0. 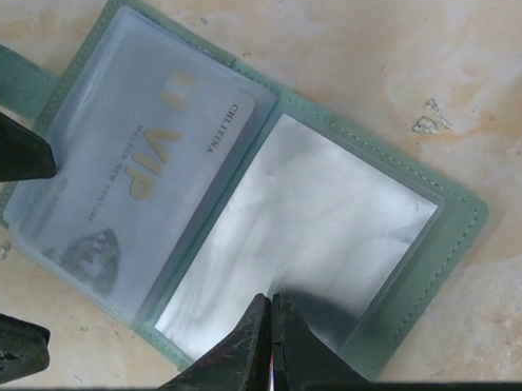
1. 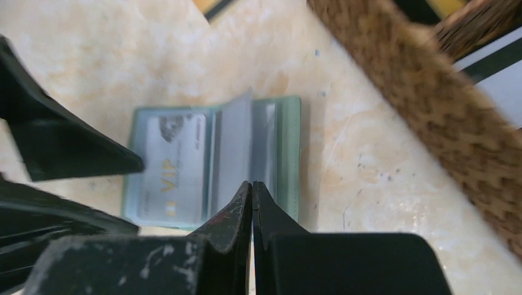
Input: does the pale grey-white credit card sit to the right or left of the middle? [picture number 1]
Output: left
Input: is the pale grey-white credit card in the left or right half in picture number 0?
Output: left
